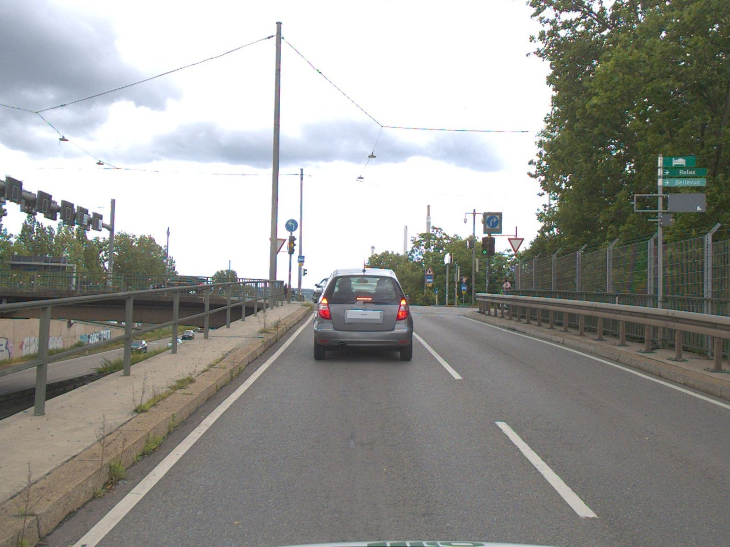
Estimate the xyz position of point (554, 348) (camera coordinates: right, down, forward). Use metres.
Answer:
(4.01, 1.51, 15.54)

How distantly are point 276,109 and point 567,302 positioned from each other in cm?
1789

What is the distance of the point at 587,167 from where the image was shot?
21.9 meters

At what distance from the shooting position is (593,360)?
521 inches

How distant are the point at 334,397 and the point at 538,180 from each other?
25.1 meters

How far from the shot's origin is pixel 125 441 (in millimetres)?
5733

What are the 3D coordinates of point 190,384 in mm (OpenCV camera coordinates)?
(-1989, 1211, 8495)

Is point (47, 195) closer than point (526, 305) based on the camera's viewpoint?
No

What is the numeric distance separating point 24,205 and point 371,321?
3889 cm

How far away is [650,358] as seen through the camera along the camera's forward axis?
12241 mm

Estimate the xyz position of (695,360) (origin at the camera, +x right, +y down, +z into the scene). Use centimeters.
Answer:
(542, 136, 1192)

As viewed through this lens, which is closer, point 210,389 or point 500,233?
point 210,389

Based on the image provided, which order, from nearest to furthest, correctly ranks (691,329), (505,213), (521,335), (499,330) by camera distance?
1. (691,329)
2. (521,335)
3. (499,330)
4. (505,213)

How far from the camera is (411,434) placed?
23.0 feet

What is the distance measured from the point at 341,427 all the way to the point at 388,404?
1352 mm

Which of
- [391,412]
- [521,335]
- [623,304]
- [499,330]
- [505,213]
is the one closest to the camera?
[391,412]

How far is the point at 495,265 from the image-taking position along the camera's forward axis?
3106 inches

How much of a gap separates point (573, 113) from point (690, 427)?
1921 cm

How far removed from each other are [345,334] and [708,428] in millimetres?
6242

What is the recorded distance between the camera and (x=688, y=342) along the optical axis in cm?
1344

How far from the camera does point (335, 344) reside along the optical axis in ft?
40.4

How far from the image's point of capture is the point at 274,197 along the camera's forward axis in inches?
1251

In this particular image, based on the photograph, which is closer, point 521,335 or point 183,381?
point 183,381
